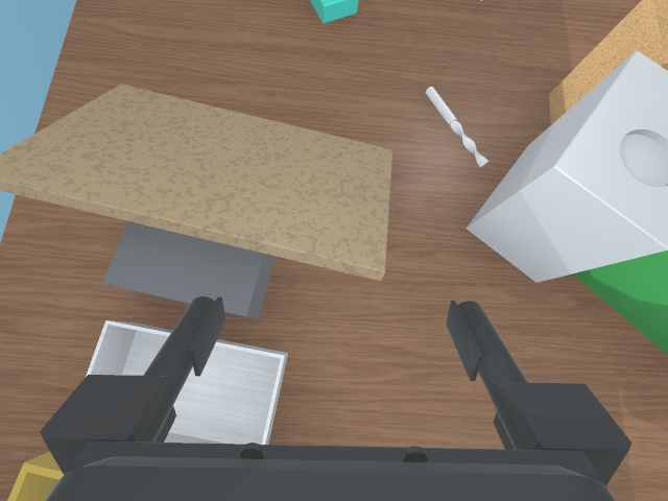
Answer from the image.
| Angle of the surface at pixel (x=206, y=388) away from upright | 90° |
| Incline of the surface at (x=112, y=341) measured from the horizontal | 90° |
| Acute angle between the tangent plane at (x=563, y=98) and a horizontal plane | 90° |
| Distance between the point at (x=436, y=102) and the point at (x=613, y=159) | 118 mm |
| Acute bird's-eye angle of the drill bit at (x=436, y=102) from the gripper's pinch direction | 58° |
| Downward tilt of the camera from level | 75° |
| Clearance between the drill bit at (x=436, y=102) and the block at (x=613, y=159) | 15 mm |
